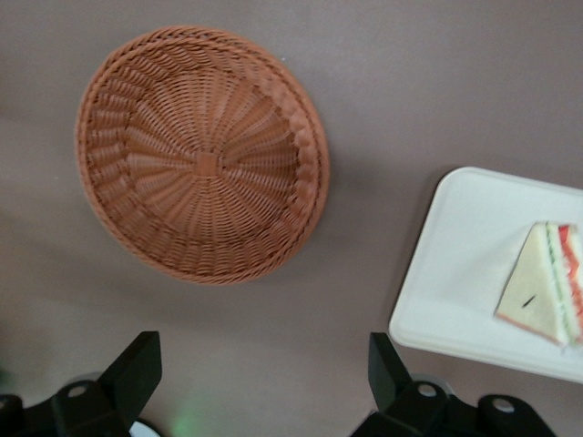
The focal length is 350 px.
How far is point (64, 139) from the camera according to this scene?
45.5 centimetres

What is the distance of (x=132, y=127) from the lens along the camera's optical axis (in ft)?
1.412

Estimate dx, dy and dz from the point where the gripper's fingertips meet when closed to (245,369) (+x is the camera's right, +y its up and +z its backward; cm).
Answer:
(-6.5, -18.1, -40.0)

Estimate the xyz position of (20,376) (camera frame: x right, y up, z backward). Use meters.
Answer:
(-0.475, -0.266, -0.612)

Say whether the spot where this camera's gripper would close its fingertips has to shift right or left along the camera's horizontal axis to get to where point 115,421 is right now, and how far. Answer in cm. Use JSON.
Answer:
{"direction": "left", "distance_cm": 3.1}

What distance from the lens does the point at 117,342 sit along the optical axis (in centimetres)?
56.8

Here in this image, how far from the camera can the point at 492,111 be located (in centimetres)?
40.0

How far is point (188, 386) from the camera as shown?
58.7 centimetres

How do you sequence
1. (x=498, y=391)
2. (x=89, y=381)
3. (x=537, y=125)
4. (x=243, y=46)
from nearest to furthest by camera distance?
(x=89, y=381) → (x=243, y=46) → (x=537, y=125) → (x=498, y=391)

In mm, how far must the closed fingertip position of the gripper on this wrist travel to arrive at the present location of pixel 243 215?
304

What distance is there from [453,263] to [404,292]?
0.074 meters

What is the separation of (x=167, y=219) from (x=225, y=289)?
0.130 m

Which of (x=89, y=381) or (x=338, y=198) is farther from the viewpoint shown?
(x=338, y=198)

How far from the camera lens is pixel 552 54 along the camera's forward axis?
376mm

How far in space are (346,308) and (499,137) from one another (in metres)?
0.293

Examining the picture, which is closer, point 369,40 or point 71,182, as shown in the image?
point 369,40

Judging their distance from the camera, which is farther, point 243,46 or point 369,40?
point 369,40

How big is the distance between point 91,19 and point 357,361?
571 mm

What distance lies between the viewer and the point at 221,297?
51.9 cm

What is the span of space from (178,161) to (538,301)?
465 mm

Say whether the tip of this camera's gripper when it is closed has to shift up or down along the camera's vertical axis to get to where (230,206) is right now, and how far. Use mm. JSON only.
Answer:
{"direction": "up", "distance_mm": 74}

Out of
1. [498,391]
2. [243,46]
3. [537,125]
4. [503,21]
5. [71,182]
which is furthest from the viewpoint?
[498,391]

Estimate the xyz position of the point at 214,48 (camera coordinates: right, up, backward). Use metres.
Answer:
(-0.080, 0.175, -0.353)

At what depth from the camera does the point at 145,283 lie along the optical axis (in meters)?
0.522

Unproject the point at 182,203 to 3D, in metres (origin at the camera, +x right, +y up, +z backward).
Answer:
(-0.144, 0.026, -0.458)

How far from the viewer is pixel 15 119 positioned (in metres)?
0.451

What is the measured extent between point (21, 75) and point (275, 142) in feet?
1.061
